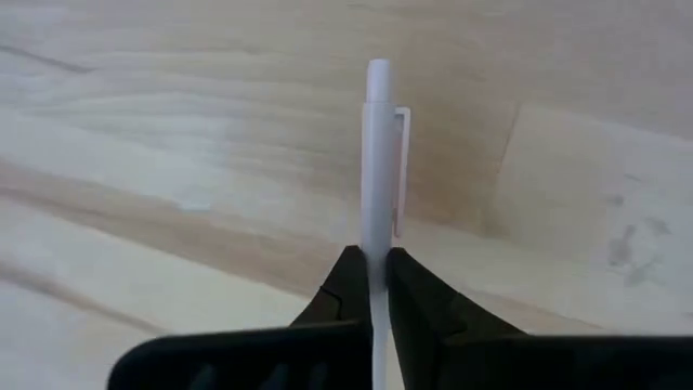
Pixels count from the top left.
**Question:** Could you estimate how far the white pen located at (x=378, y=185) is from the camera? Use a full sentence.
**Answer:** The range from the camera to the white pen located at (x=378, y=185) is 100 mm.

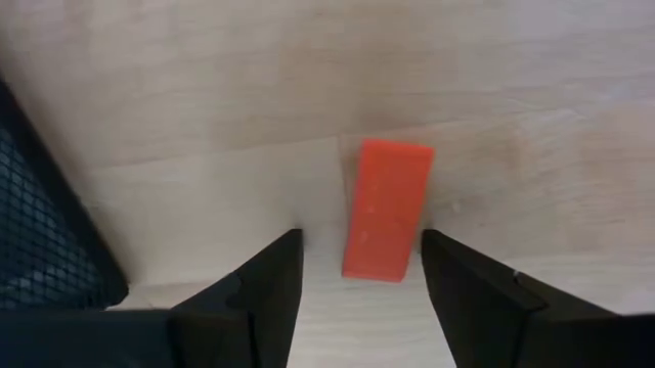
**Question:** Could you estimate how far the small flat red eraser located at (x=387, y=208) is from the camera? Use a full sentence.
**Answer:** The range from the camera to the small flat red eraser located at (x=387, y=208) is 88 mm.

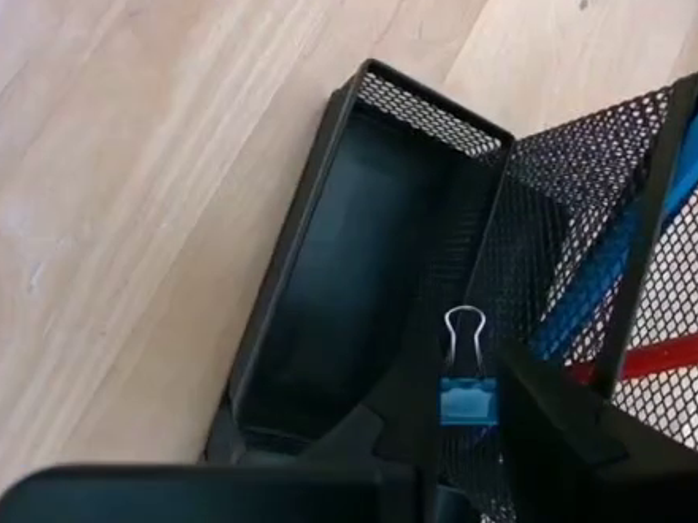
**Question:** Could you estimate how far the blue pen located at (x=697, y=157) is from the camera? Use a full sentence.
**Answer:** The range from the camera to the blue pen located at (x=697, y=157) is 91 mm.

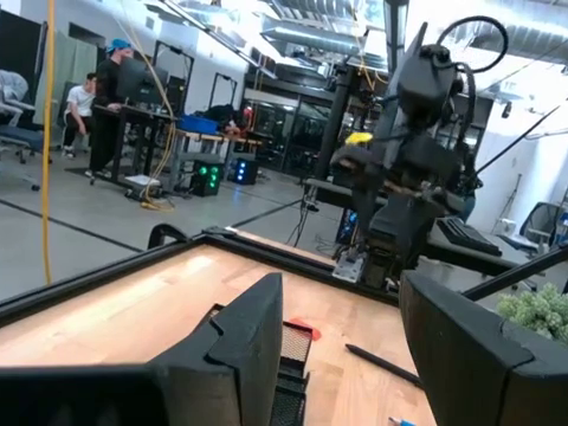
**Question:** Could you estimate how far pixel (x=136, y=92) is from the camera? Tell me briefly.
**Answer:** The range from the camera to pixel (x=136, y=92) is 4028 mm.

